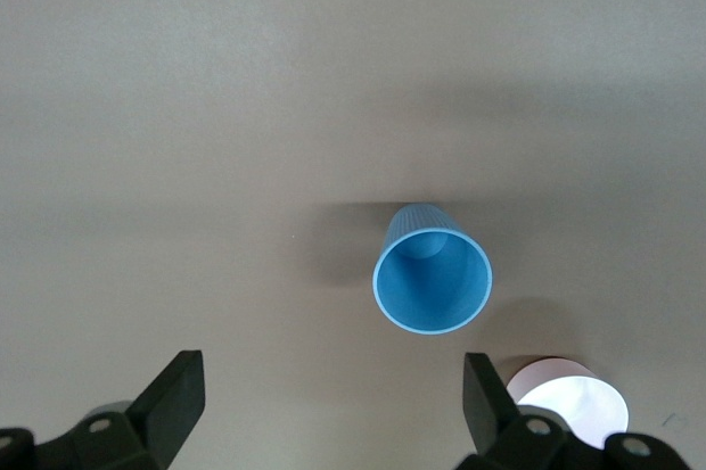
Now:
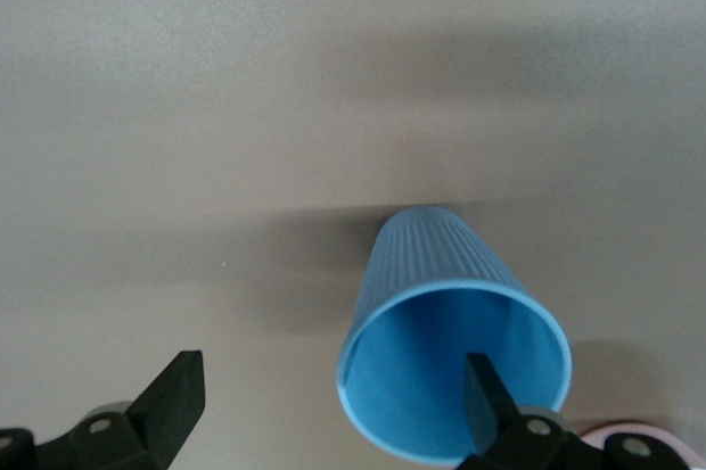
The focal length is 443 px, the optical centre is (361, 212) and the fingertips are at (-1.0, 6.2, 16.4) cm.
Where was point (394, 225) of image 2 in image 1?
[400, 212]
